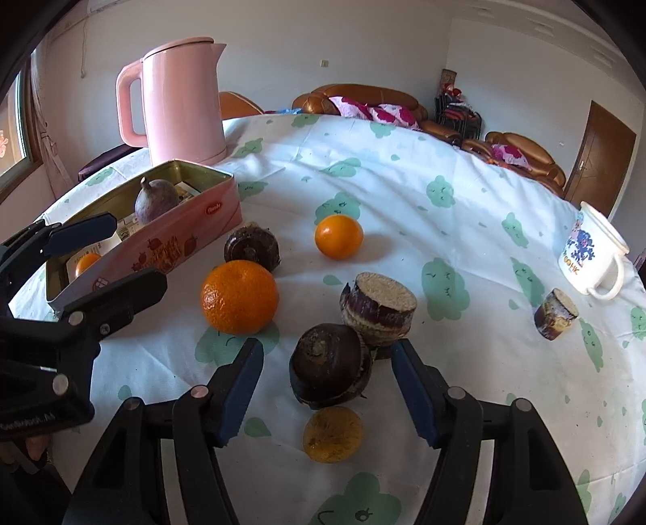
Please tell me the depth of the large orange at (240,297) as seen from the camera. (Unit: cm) 12.5 cm
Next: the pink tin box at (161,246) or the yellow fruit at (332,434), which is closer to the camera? the yellow fruit
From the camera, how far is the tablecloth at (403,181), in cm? 31.5 cm
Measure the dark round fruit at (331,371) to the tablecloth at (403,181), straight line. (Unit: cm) 29.5 cm
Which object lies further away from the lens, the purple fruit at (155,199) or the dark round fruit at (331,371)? the purple fruit
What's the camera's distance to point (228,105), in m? 1.026 m
